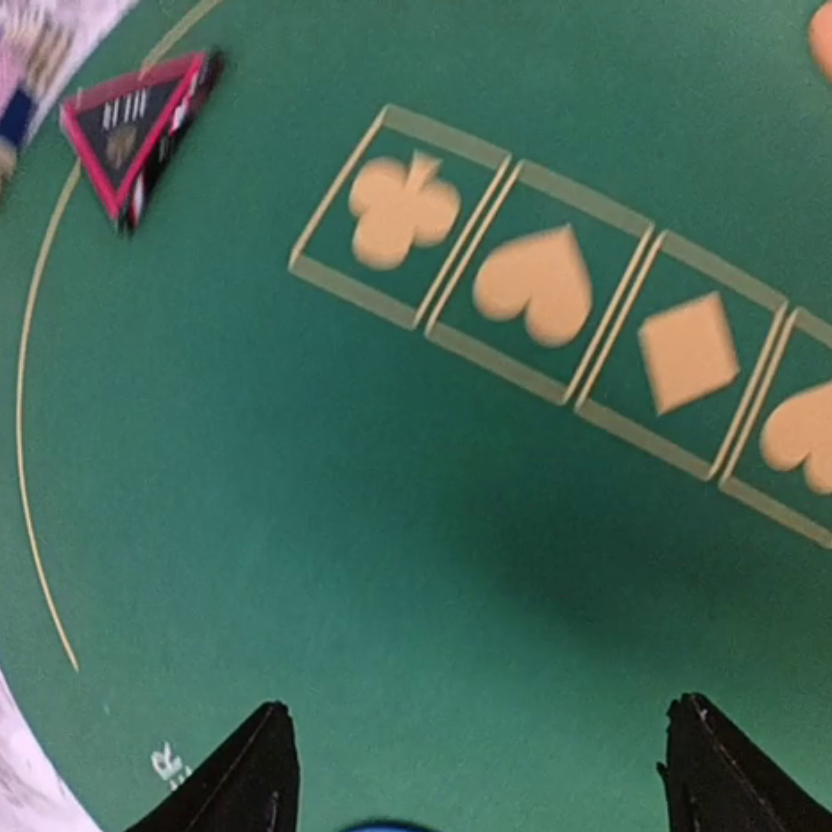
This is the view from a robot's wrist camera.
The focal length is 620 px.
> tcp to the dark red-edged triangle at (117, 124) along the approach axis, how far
130 mm.
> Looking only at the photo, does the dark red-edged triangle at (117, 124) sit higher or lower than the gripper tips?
Higher.
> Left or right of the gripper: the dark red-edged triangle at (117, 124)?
Left.
